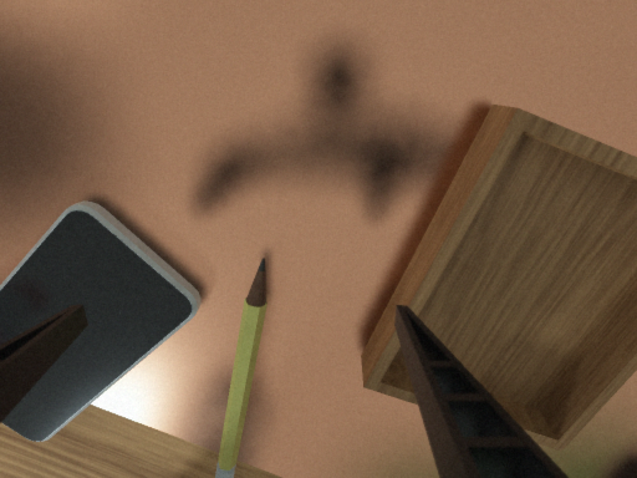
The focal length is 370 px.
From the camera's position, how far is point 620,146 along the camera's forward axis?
0.460ft

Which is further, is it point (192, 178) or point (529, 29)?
point (192, 178)

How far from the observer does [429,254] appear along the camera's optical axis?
145 mm

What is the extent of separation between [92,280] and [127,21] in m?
0.106

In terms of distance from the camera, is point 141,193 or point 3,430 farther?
point 3,430

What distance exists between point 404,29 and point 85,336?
191 mm

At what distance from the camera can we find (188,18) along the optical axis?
0.429 feet

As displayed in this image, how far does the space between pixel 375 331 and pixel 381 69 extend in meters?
0.113

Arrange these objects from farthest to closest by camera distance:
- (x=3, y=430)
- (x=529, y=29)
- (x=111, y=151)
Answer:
(x=3, y=430)
(x=111, y=151)
(x=529, y=29)

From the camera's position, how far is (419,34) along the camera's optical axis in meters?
0.129

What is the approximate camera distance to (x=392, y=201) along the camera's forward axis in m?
0.153

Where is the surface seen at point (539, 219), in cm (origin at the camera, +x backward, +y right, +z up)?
(-15.0, 8.9, 0.8)

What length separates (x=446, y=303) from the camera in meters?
0.167

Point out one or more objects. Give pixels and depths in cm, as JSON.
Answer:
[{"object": "phone", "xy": [113, 301], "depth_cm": 16.9}, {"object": "tray", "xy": [526, 276], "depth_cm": 16.0}, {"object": "pencil", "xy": [243, 374], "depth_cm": 18.0}]

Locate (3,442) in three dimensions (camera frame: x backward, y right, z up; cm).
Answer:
(-22.3, -18.9, -12.2)

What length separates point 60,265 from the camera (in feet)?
0.535

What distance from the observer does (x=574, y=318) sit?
6.56 inches

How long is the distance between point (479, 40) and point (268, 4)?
2.92 inches
